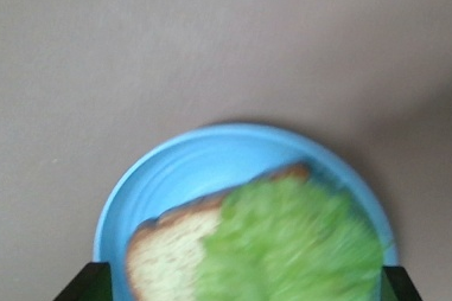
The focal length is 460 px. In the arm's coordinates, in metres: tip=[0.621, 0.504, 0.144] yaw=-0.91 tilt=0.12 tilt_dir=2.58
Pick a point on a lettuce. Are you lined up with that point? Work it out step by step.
Lettuce: at (285, 279)
Spot straight below the gripper: (285, 171)
Gap right in the picture ≈ 0.000 m
Gap up in the picture ≈ -0.065 m
Picture right, in the arm's axes = (cos(yaw), sin(yaw)) = (cos(-0.91), sin(-0.91)) = (0.614, -0.790)
Picture up, in the arm's axes = (-sin(yaw), cos(yaw)) = (0.790, 0.614)
Move = gap right · picture right + gap up · picture up = 0.000 · (0.614, -0.790) + (-0.065) · (0.790, 0.614) = (-0.051, -0.040) m
New position = tip + move = (0.621, 0.504) + (-0.051, -0.040) = (0.570, 0.464) m
Length of the move = √((-0.051)² + (-0.040)²) = 0.065 m
Lined up (within 0.02 m)? 0.065 ≥ 0.02, so no
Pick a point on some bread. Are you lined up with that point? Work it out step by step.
Bread: at (166, 273)
Spot straight below the gripper: (285, 171)
Gap right in the picture ≈ -0.083 m
Gap up in the picture ≈ -0.074 m
Picture right, in the arm's axes = (cos(yaw), sin(yaw)) = (cos(-0.91), sin(-0.91)) = (0.614, -0.790)
Picture up, in the arm's axes = (-sin(yaw), cos(yaw)) = (0.790, 0.614)
Move = gap right · picture right + gap up · picture up = -0.083 · (0.614, -0.790) + (-0.074) · (0.790, 0.614) = (-0.109, 0.020) m
New position = tip + move = (0.621, 0.504) + (-0.109, 0.020) = (0.512, 0.524) m
Length of the move = √((-0.109)² + 0.020²) = 0.111 m
Lined up (within 0.02 m)? 0.111 ≥ 0.02, so no
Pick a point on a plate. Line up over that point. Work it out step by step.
Plate: at (156, 203)
Spot straight below the gripper: (285, 171)
Gap right in the picture ≈ -0.089 m
Gap up in the picture ≈ -0.026 m
Picture right, in the arm's axes = (cos(yaw), sin(yaw)) = (cos(-0.91), sin(-0.91)) = (0.614, -0.790)
Picture up, in the arm's axes = (-sin(yaw), cos(yaw)) = (0.790, 0.614)
Move = gap right · picture right + gap up · picture up = -0.089 · (0.614, -0.790) + (-0.026) · (0.790, 0.614) = (-0.075, 0.054) m
New position = tip + move = (0.621, 0.504) + (-0.075, 0.054) = (0.546, 0.558) m
Length of the move = √((-0.075)² + 0.054²) = 0.092 m
Lined up to begin with (within 0.02 m)? 0.092 ≥ 0.02, so no
